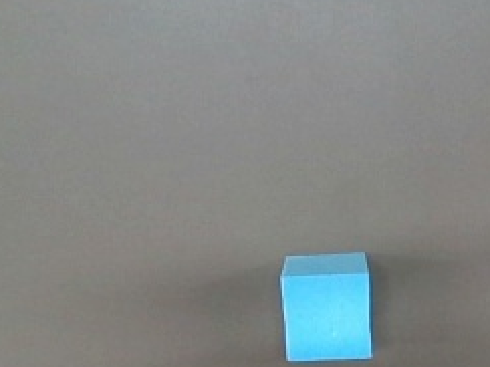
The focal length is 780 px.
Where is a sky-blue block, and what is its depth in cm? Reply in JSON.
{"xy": [323, 287], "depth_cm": 52.5}
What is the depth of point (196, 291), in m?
0.591
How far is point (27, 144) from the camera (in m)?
0.569
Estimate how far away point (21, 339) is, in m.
0.603
